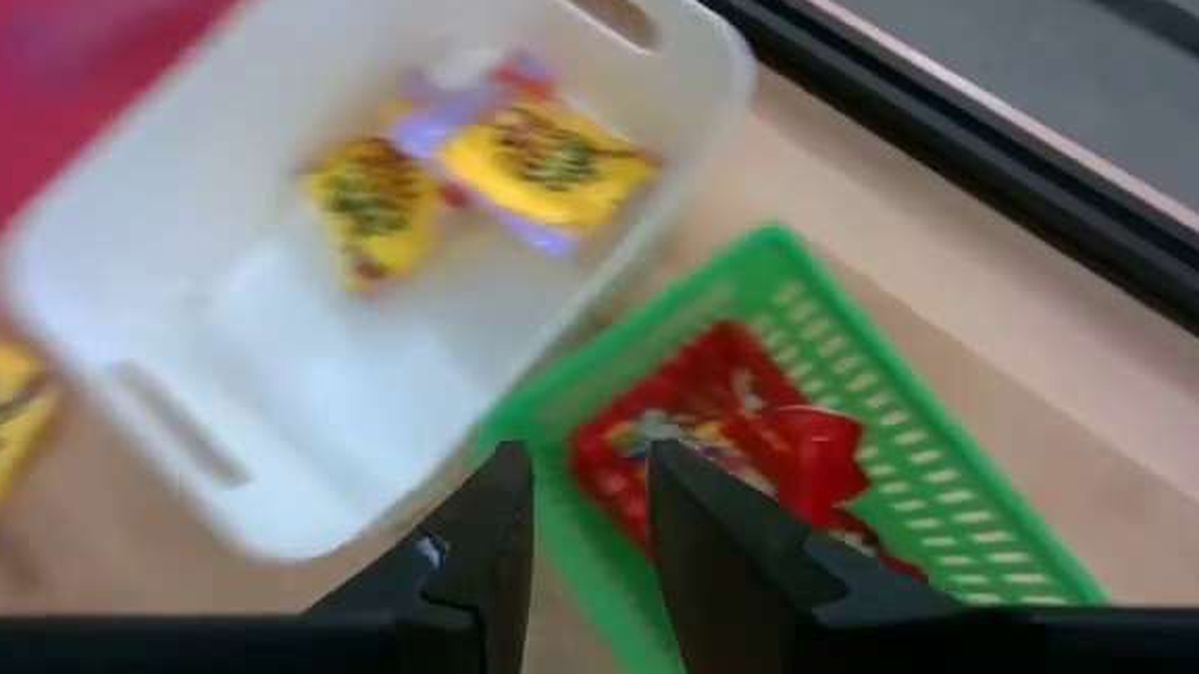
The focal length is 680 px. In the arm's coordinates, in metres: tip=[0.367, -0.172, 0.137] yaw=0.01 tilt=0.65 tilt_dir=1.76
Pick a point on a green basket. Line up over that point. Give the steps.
Green basket: pixel (941, 504)
Spot straight below the gripper: (621, 517)
Error right in the picture ~ 0.098 m
Error up in the picture ~ 0.003 m
Picture right, in the arm's axes = (cos(yaw), sin(yaw)) = (cos(0.01), sin(0.01)) = (1.000, 0.010)
Picture up, in the arm's axes = (-sin(yaw), cos(yaw)) = (-0.010, 1.000)
Move = error right * picture right + error up * picture up = 0.098 * (1.000, 0.010) + 0.003 * (-0.010, 1.000) = (0.098, 0.004) m
New position = tip + move = (0.367, -0.172) + (0.098, 0.004) = (0.465, -0.168) m
Distance to move = sqrt(0.098**2 + 0.004**2) = 0.098 m
Lined up already (within 0.02 m)? 0.098 >= 0.02, so no
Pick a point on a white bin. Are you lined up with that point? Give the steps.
White bin: pixel (298, 394)
Spot straight below the gripper: (621, 517)
Error right in the picture ~ -0.121 m
Error up in the picture ~ 0.046 m
Picture right, in the arm's axes = (cos(yaw), sin(yaw)) = (cos(0.01), sin(0.01)) = (1.000, 0.010)
Picture up, in the arm's axes = (-sin(yaw), cos(yaw)) = (-0.010, 1.000)
Move = error right * picture right + error up * picture up = -0.121 * (1.000, 0.010) + 0.046 * (-0.010, 1.000) = (-0.121, 0.045) m
New position = tip + move = (0.367, -0.172) + (-0.121, 0.045) = (0.246, -0.127) m
Distance to move = sqrt((-0.121)**2 + 0.045**2) = 0.129 m
Lined up (within 0.02 m)? 0.129 >= 0.02, so no
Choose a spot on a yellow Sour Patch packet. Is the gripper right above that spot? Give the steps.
Yellow Sour Patch packet: pixel (371, 190)
Spot straight below the gripper: (621, 517)
Error right in the picture ~ -0.090 m
Error up in the picture ~ 0.119 m
Picture right, in the arm's axes = (cos(yaw), sin(yaw)) = (cos(0.01), sin(0.01)) = (1.000, 0.010)
Picture up, in the arm's axes = (-sin(yaw), cos(yaw)) = (-0.010, 1.000)
Move = error right * picture right + error up * picture up = -0.090 * (1.000, 0.010) + 0.119 * (-0.010, 1.000) = (-0.091, 0.118) m
New position = tip + move = (0.367, -0.172) + (-0.091, 0.118) = (0.276, -0.054) m
Distance to move = sqrt((-0.091)**2 + 0.118**2) = 0.149 m
Lined up (within 0.02 m)? 0.149 >= 0.02, so no
